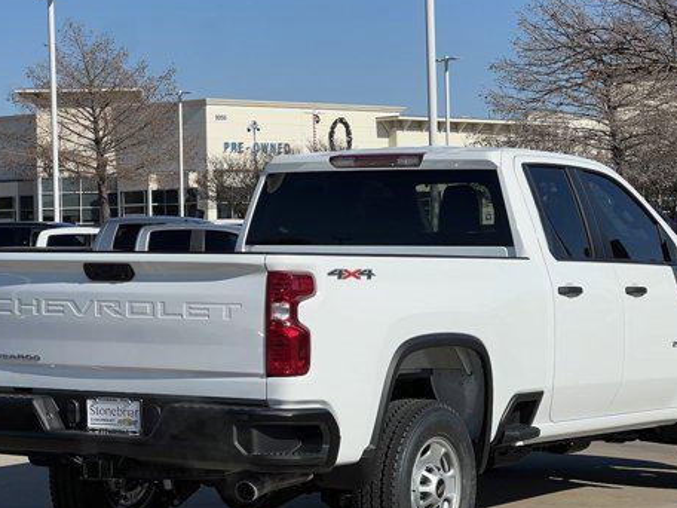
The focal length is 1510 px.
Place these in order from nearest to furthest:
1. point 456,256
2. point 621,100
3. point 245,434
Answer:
point 245,434, point 456,256, point 621,100

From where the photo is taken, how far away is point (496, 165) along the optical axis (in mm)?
8229

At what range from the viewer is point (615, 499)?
31.1 ft

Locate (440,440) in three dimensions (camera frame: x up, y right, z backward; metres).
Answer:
(-0.89, 0.49, -7.26)

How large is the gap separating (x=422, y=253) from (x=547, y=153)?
1.01 metres

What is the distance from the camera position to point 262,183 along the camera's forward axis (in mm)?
8998

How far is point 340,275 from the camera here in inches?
260

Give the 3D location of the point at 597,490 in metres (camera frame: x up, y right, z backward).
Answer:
(-1.54, 1.69, -9.85)

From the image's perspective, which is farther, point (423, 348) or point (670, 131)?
point (670, 131)

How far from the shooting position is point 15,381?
285 inches

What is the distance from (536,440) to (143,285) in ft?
7.83

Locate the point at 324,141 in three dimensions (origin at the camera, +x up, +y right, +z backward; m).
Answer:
(5.76, -0.73, -77.71)

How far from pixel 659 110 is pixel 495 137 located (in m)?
16.4

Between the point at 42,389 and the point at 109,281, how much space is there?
2.10ft

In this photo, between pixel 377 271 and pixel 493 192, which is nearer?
pixel 377 271

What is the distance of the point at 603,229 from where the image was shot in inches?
346

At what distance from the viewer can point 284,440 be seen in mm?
6511

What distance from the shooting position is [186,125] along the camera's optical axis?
3092 inches

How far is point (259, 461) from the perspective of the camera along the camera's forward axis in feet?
21.2

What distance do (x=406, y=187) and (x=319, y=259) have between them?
2068 millimetres

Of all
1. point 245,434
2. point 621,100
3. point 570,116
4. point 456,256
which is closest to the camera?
point 245,434

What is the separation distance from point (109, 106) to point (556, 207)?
46530mm

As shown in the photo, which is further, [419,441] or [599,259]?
[599,259]
